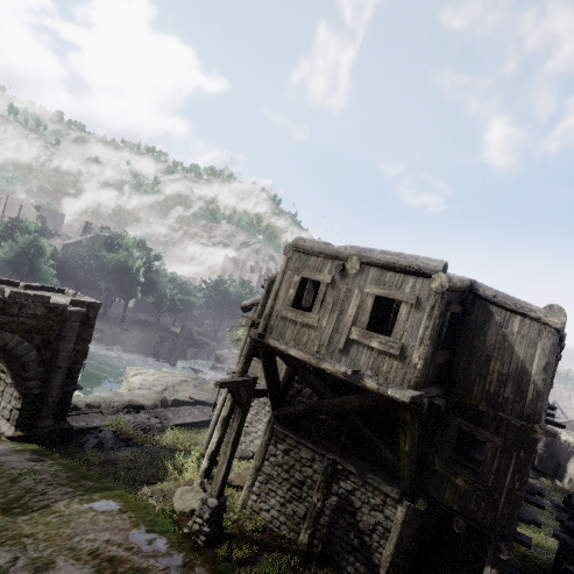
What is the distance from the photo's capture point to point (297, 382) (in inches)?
484

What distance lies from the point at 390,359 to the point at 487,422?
310 cm

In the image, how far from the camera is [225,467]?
10.3 meters

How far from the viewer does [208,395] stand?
29029 millimetres

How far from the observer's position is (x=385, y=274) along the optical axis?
29.7ft

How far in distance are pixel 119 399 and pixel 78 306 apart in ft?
37.6

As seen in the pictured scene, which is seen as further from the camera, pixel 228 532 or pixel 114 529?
pixel 228 532

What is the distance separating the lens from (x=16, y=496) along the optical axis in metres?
10.5

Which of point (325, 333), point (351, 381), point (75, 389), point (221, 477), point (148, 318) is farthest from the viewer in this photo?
point (148, 318)

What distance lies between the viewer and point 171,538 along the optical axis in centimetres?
979

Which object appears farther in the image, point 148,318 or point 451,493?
point 148,318

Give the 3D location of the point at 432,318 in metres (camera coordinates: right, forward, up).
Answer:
(3.27, 8.08, -0.74)

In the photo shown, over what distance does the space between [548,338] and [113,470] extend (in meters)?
14.8

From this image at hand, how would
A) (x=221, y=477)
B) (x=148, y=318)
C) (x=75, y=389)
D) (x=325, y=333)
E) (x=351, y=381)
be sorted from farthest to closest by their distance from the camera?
(x=148, y=318)
(x=75, y=389)
(x=221, y=477)
(x=325, y=333)
(x=351, y=381)

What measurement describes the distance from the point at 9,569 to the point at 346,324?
29.0 ft

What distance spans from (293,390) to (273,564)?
479 centimetres

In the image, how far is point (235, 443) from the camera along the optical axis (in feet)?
34.1

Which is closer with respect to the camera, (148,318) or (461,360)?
(461,360)

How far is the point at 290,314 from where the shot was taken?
10.3 m

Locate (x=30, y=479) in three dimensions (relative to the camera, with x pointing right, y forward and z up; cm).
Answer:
(-774, 1155, -590)

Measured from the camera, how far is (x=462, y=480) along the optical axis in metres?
8.85

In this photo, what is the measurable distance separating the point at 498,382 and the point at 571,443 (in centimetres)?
4544

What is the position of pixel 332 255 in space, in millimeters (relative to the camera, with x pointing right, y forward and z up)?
(1260, 10017, 797)
